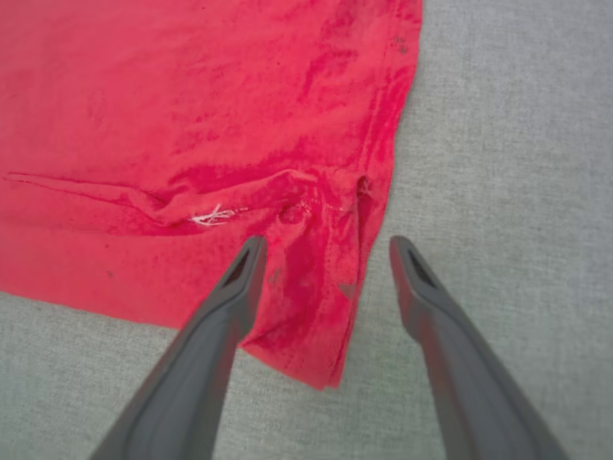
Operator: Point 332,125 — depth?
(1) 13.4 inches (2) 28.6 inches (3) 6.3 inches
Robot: 3
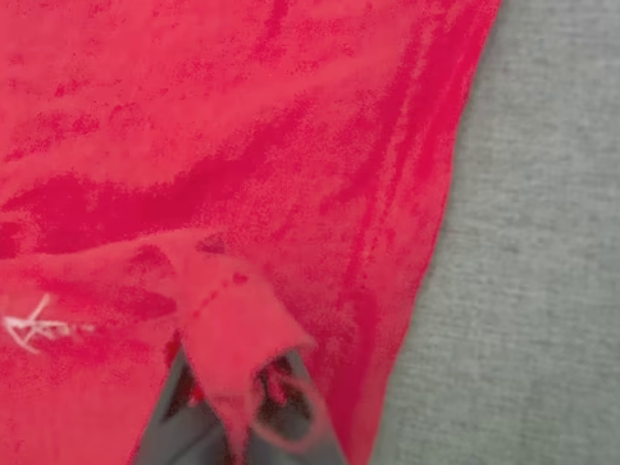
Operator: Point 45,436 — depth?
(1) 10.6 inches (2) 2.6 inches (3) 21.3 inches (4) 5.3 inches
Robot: 4
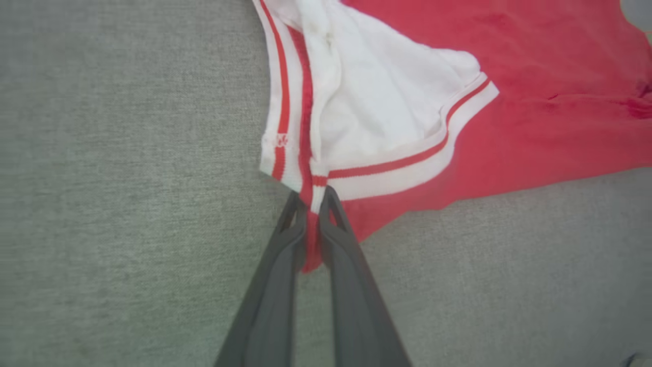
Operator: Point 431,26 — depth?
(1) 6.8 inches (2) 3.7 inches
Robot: 1
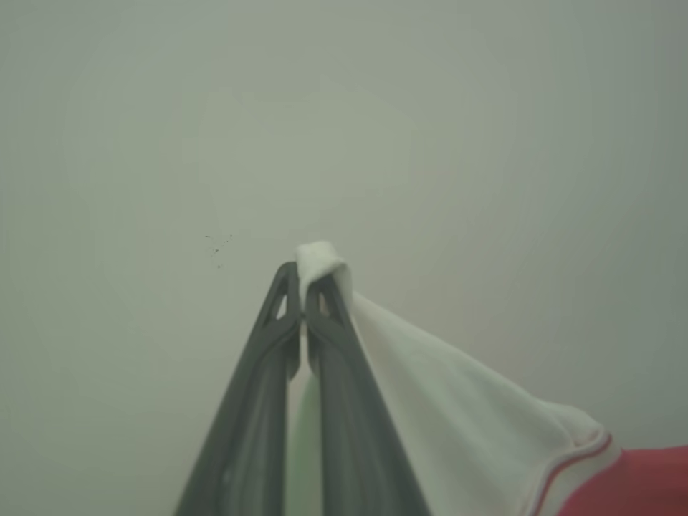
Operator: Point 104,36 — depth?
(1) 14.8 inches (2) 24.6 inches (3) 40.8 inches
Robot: 1
